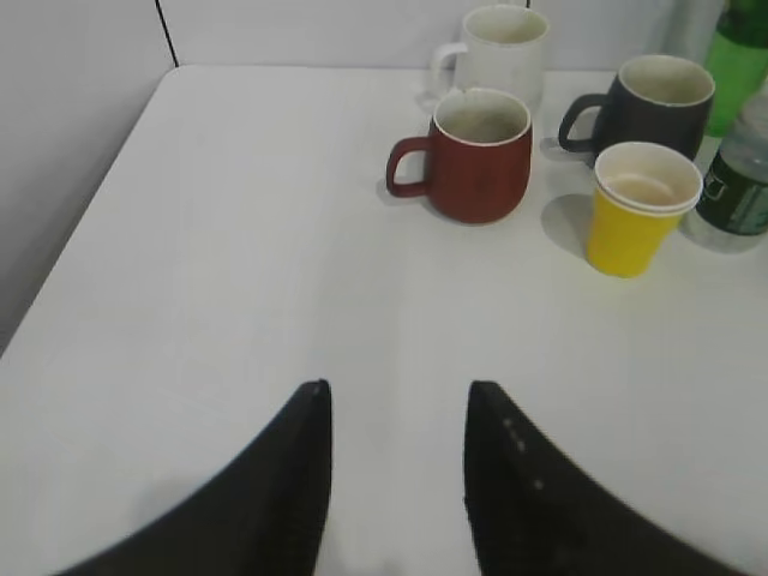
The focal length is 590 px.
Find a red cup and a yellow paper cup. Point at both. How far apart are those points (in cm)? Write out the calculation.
Red cup: at (475, 147), depth ≈ 44.1 cm
Yellow paper cup: at (649, 185), depth ≈ 44.7 cm
Offset across the image ≈ 13.4 cm
Depth offset = 44.7 − 44.1 = 0.6 cm
Total distance = √(offset across the image² + depth offset²) = √(13.4² + 0.6²) = 13.4 cm
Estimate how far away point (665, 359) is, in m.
0.40
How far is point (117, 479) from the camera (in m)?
0.35
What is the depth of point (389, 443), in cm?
36.4
